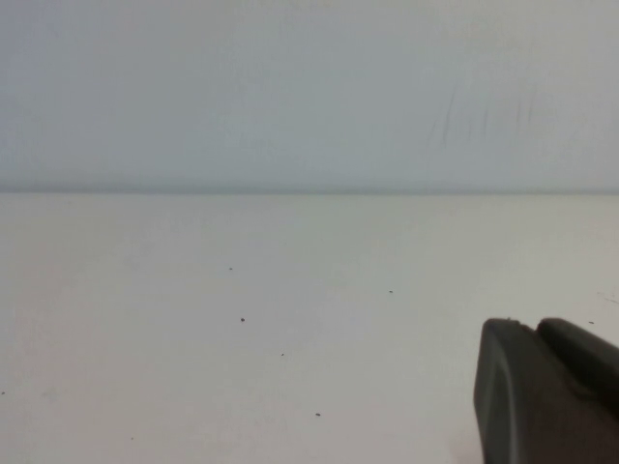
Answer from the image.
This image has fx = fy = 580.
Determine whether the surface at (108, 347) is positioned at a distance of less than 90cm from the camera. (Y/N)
Y.
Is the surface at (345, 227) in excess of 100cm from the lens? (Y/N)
N.
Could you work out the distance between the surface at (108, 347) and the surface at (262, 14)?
39.0cm.
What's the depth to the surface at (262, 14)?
63.4cm.
